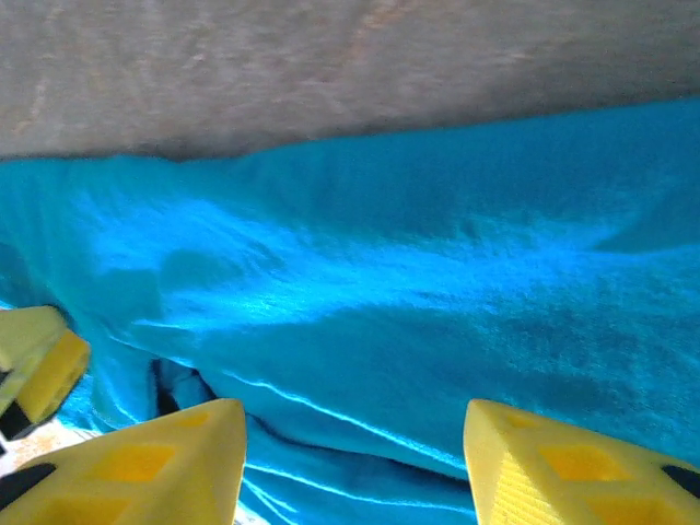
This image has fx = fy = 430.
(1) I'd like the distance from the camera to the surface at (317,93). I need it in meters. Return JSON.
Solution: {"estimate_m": 0.098}
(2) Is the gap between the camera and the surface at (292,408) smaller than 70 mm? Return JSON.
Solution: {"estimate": false}
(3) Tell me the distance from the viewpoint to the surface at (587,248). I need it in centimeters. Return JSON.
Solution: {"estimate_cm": 8.4}
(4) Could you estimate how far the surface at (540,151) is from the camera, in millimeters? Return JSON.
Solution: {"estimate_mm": 78}
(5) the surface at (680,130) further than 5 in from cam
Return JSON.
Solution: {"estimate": false}
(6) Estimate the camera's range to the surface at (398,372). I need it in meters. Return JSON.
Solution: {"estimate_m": 0.132}
